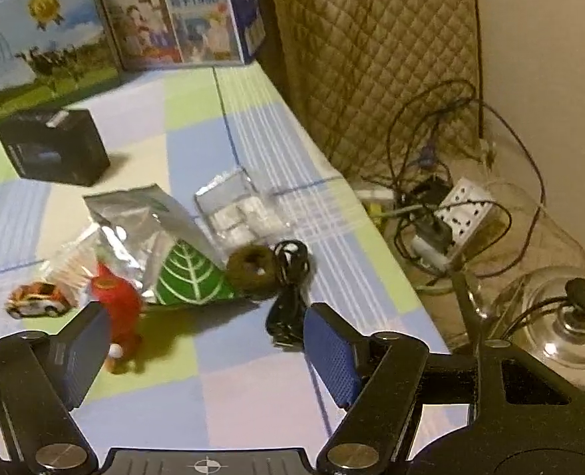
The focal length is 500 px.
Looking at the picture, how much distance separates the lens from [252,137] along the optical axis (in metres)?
0.547

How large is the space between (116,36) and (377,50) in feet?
1.453

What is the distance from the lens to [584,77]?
64.3 cm

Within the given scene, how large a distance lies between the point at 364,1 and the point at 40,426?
833 mm

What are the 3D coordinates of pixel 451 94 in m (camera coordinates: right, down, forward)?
(0.319, -0.269, 0.911)

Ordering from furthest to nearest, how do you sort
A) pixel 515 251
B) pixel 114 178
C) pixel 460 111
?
pixel 460 111, pixel 515 251, pixel 114 178

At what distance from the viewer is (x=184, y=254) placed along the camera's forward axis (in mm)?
374

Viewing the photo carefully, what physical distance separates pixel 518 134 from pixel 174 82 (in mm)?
637

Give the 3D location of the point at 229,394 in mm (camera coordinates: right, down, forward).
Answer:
(-39, 105, 319)

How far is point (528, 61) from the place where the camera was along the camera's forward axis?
75.8 cm

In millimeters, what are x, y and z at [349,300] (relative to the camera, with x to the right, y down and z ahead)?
(43, 47, 366)

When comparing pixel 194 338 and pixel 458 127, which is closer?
pixel 194 338

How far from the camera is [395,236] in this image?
81.8 centimetres

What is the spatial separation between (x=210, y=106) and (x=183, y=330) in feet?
1.121

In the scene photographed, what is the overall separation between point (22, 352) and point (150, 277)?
28.1 cm

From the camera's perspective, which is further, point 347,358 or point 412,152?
point 412,152

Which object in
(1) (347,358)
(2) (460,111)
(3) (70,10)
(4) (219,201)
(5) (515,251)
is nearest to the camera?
(1) (347,358)

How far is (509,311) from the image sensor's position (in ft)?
1.700

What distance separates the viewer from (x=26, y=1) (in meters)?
0.553

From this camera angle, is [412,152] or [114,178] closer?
[114,178]

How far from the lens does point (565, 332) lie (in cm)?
47.0

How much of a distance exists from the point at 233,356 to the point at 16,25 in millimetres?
556

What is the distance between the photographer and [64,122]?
1.567 ft
